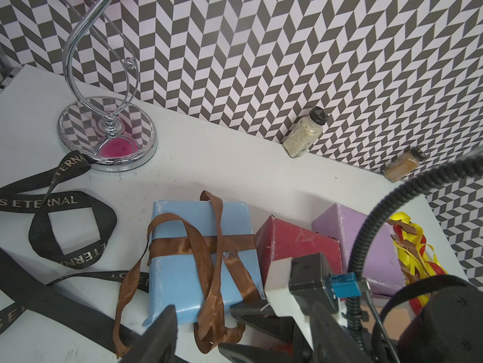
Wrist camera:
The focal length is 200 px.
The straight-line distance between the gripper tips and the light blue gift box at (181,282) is 152mm.
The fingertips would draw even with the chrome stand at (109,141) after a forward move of 287mm.
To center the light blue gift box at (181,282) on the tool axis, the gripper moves 52mm to the left and 104mm down.
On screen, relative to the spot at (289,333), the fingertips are higher.
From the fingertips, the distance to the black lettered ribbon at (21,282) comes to 283mm.
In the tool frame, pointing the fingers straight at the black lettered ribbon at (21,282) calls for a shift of 241mm to the left and 109mm down.
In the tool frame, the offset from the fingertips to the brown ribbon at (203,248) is 30mm to the left, 86mm down and 130mm forward.
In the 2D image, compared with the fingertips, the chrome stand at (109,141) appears higher.
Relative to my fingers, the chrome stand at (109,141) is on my left.
